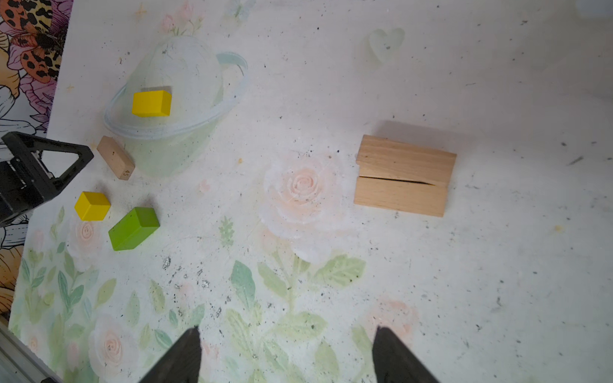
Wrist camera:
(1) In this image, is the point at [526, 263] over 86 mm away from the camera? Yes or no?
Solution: yes
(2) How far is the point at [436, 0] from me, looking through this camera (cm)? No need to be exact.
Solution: It's roughly 25 cm from the lens.
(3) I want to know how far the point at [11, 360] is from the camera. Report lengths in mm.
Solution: Its depth is about 425 mm.
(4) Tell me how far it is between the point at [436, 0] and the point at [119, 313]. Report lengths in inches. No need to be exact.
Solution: Looks like 21 in.
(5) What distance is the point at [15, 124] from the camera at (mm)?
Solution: 444 mm.
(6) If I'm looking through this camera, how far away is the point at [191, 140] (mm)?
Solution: I'd estimate 332 mm.
